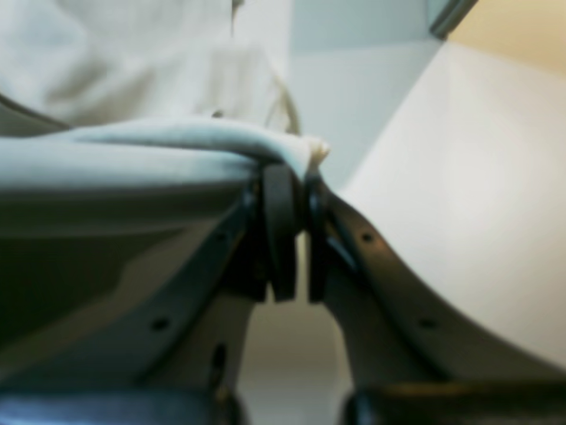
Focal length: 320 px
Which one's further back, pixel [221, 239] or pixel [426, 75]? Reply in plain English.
pixel [426, 75]
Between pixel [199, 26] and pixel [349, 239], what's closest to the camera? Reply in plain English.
I'd say pixel [349, 239].
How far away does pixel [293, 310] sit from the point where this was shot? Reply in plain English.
Somewhere near 25.7 cm.
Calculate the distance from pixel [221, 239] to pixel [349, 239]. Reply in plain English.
Around 3.3 cm.
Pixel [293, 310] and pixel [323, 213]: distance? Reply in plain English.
About 18.0 cm, straight-line.
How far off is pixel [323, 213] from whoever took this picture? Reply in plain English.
Roughly 9.5 cm from the viewpoint.
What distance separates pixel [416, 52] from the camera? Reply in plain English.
It's roughly 36.7 cm from the lens.
